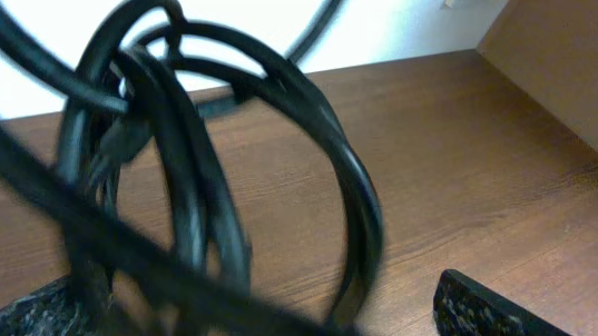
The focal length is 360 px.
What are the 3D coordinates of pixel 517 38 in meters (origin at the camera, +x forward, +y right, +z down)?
(0.920, 0.545, -0.325)

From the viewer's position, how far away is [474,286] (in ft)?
0.27

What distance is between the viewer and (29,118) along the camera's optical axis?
525 mm

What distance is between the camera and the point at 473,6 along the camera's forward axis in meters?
0.85

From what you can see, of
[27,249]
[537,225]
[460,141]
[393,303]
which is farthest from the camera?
[460,141]

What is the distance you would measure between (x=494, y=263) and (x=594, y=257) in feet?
0.65

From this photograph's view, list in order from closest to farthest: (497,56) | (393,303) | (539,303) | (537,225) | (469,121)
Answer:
(393,303), (539,303), (537,225), (469,121), (497,56)

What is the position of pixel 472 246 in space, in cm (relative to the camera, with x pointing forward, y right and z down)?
(58.2, 27.1, 12.3)

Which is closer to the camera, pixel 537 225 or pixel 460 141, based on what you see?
pixel 537 225

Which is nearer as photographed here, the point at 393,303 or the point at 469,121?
the point at 393,303

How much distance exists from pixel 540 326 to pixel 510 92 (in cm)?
98.7

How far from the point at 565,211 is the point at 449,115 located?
27.4 cm

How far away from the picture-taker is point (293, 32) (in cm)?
65.6

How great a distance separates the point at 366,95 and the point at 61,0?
55.5 centimetres

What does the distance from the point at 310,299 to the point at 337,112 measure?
36.9 cm

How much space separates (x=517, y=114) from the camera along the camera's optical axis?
33.56 inches

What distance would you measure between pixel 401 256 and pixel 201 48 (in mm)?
453

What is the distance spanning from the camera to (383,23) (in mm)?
755

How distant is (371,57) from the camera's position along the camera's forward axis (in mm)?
824

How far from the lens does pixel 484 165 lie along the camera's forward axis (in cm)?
71.1

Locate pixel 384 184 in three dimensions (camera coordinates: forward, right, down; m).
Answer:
(0.619, 0.143, 0.027)

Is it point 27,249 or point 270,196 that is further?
point 270,196

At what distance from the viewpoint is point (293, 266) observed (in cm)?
48.8
